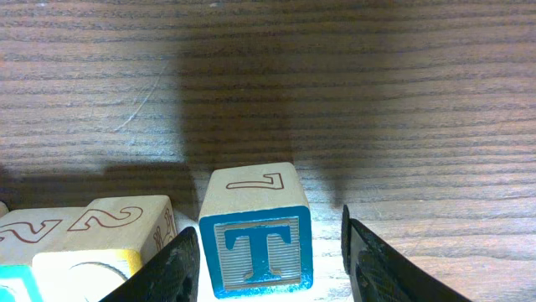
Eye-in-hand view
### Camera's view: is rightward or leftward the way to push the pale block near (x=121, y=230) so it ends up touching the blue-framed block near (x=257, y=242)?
Rightward.

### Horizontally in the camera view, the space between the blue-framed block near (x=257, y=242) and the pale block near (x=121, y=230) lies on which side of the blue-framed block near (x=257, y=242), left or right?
Left.

